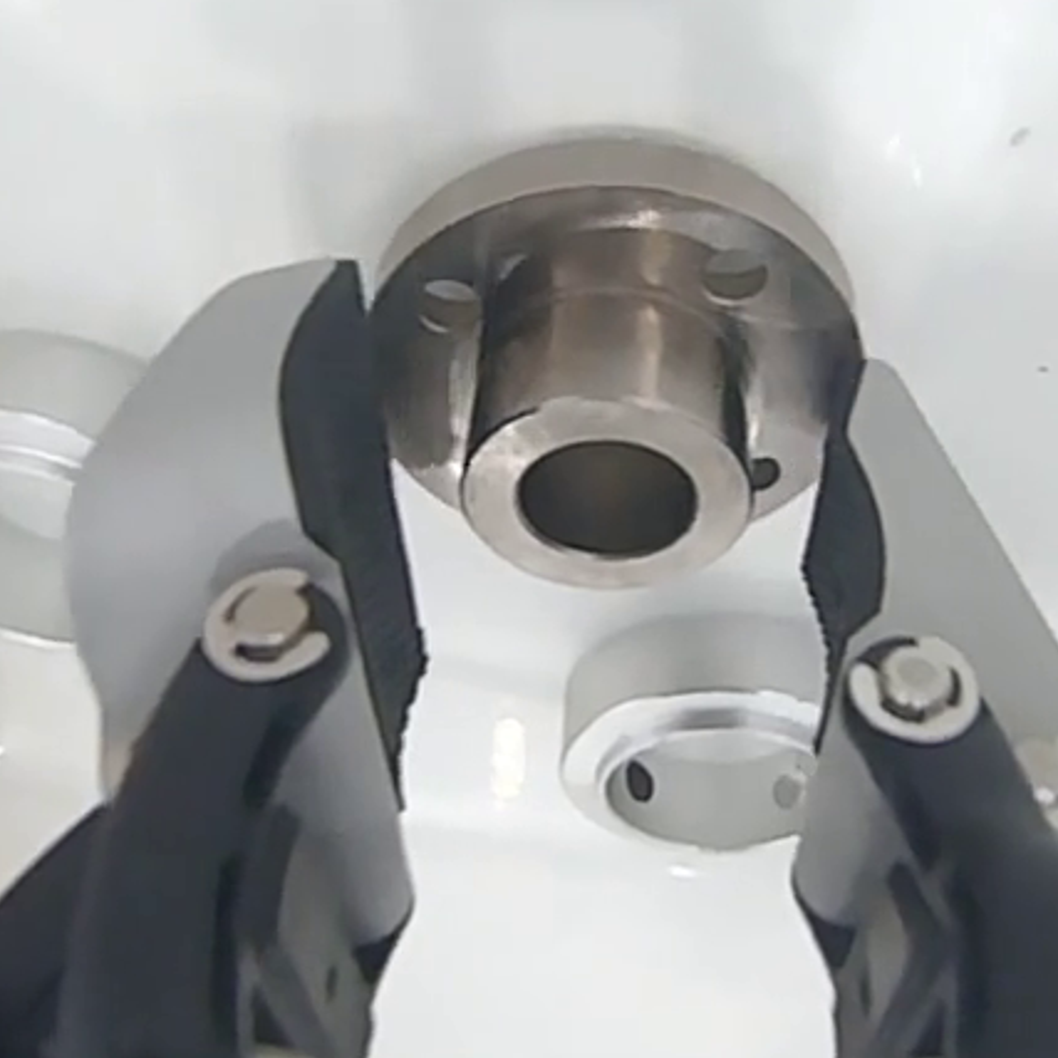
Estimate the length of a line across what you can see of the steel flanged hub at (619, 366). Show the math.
True size ≈ 5.2 cm
Edge pixels: (605, 134), (634, 589)
Size in pixels = √((634 - 605)² + (589 - 134)²) = 456 px
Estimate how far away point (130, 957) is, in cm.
6.8
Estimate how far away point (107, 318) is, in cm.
14.2
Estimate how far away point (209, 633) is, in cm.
8.5
